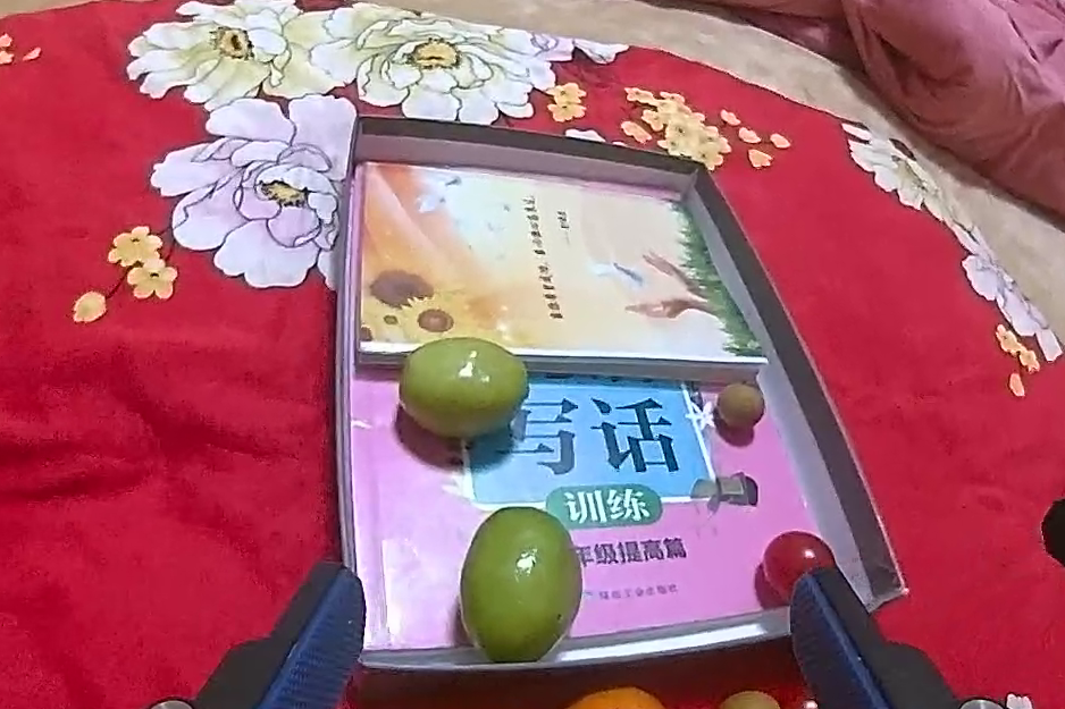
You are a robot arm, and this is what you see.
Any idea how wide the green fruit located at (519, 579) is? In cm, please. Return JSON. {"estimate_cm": 4.0}
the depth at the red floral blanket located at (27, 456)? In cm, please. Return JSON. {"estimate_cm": 21.8}
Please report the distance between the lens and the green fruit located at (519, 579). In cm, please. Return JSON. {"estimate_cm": 21.9}
